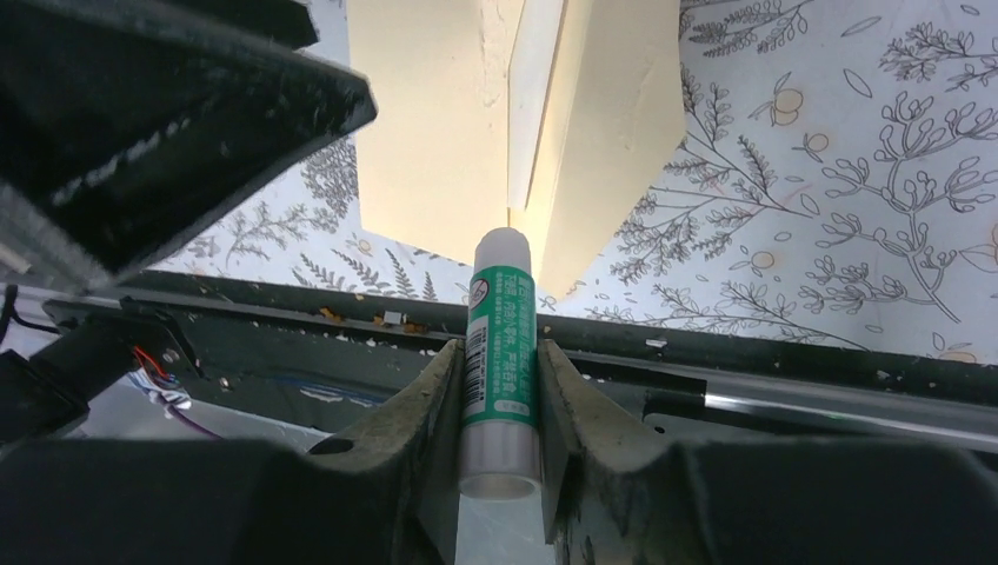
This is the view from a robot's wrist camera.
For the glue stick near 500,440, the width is 1.7 centimeters.
